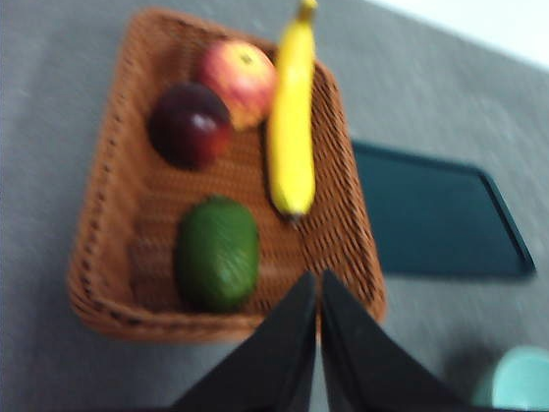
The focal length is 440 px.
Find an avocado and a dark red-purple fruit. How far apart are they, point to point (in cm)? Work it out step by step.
Avocado: pixel (216, 253), depth ≈ 27.4 cm
Dark red-purple fruit: pixel (191, 124), depth ≈ 32.6 cm
Gap across the image ≈ 9.0 cm
Depth gap = 32.6 − 27.4 = 5.2 cm
Distance = √(gap across the image² + depth gap²) = √(9.0² + 5.2²) = 10.4 cm
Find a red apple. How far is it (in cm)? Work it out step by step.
Pixel: (237, 81)
Edge pixels: (215, 43), (266, 113)
Apparent size = √((266 − 215)² + (113 − 43)²) = 87 px
Actual size ≈ 7.1 cm
Distance = focal length × actual size / apparent size = 440 × 7.1 / 87 = 35.9 cm
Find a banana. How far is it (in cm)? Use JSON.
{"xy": [292, 128], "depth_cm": 38.8}
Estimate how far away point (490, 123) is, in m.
0.68
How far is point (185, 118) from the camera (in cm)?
32.5
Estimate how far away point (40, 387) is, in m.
0.24
